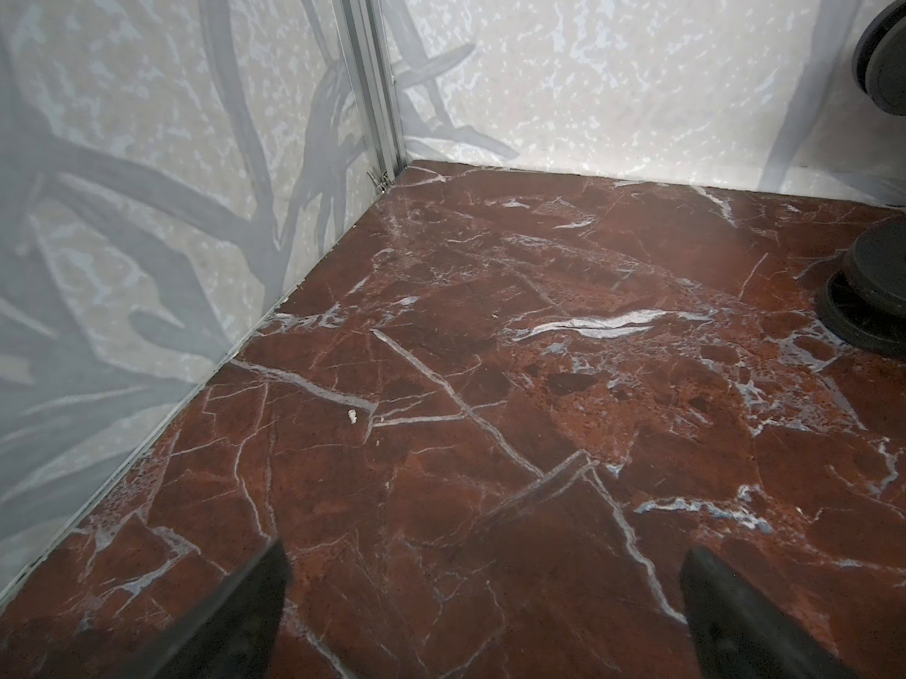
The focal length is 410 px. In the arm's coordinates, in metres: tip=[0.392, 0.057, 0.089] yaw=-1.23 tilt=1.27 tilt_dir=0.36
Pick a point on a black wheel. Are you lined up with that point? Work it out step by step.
Black wheel: pixel (861, 326)
Spot straight below the gripper: (493, 656)
Error right in the image ≈ 0.213 m
Error up in the image ≈ 0.137 m
Image right, in the arm's axes = (cos(yaw), sin(yaw)) = (cos(-1.23), sin(-1.23)) = (0.334, -0.942)
Image up, in the arm's axes = (-sin(yaw), cos(yaw)) = (0.942, 0.334)
Move = error right * image right + error up * image up = 0.213 * (0.334, -0.942) + 0.137 * (0.942, 0.334) = (0.200, -0.155) m
Goal = tip + move = (0.392, 0.057) + (0.200, -0.155) = (0.592, -0.098) m
Length of the move = sqrt(0.200^2 + (-0.155)^2) = 0.253 m
Lined up (within 0.02 m)? 0.253 >= 0.02, so no
